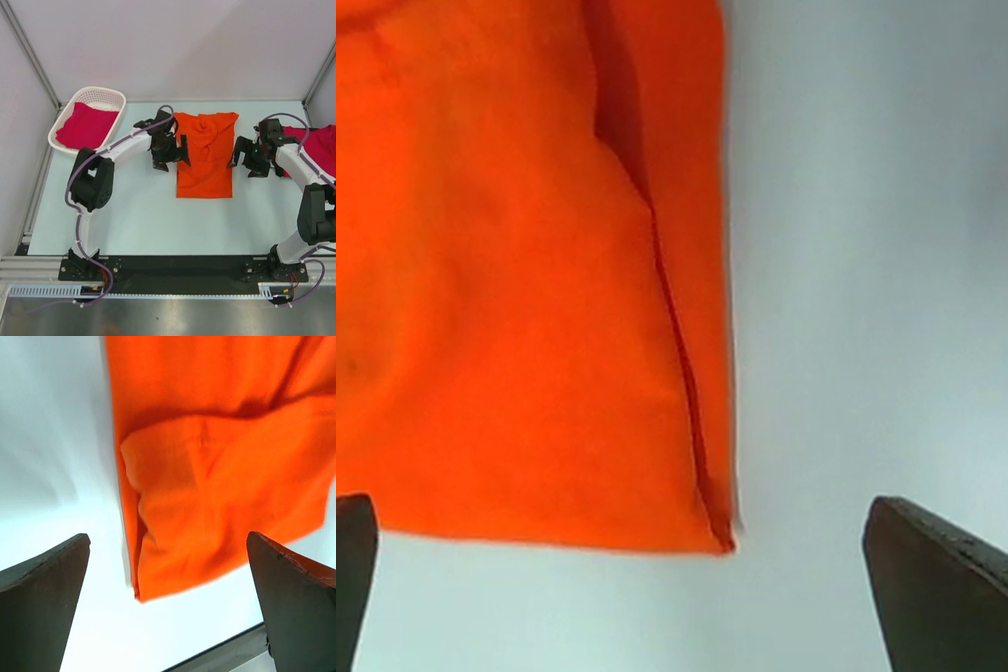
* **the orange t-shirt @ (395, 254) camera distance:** 22.4 centimeters
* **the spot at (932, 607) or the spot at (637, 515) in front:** the spot at (932, 607)
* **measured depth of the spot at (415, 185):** 21.3 centimeters
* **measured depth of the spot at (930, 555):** 12.1 centimeters
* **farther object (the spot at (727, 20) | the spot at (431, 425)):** the spot at (431, 425)
